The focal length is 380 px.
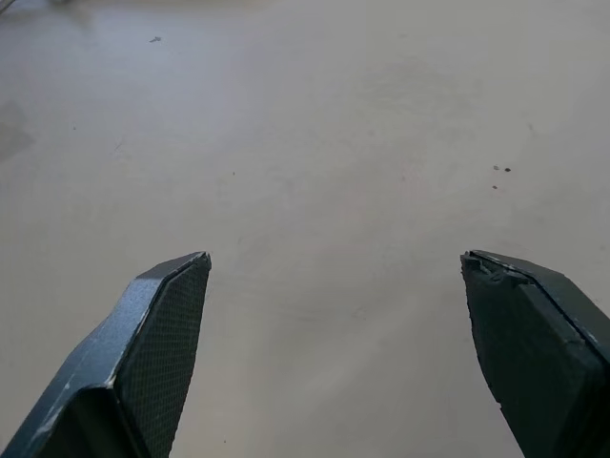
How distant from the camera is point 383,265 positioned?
156 millimetres

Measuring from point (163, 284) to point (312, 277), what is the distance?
9.0 centimetres

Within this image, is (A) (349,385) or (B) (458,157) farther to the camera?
(B) (458,157)

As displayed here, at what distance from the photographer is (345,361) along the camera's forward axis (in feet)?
0.433

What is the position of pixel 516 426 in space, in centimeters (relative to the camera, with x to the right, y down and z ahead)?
(4.2, 3.9, 7.3)

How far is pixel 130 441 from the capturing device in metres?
0.060

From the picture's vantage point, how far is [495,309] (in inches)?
3.23

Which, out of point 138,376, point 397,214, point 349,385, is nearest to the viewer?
point 138,376

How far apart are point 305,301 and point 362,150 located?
9.2 centimetres

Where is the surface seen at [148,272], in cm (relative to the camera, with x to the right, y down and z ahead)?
(-3.3, 1.0, 8.2)

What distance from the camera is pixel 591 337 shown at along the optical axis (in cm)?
6.0

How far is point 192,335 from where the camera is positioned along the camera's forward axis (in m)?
0.087

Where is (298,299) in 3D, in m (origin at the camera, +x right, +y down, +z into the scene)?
(0.000, 0.028, 0.152)

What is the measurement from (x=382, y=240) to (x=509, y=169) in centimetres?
7.6

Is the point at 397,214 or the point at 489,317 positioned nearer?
the point at 489,317

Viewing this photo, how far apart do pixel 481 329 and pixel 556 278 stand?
0.073 ft

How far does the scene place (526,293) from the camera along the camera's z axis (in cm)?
7.1

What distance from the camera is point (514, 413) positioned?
0.074 meters

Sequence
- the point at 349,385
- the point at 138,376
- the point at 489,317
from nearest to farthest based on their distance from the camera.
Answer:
the point at 138,376 < the point at 489,317 < the point at 349,385

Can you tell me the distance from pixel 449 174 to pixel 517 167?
3.2 cm

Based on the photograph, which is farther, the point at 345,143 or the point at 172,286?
the point at 345,143

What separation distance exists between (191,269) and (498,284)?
2.73 inches

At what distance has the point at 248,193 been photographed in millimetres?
194
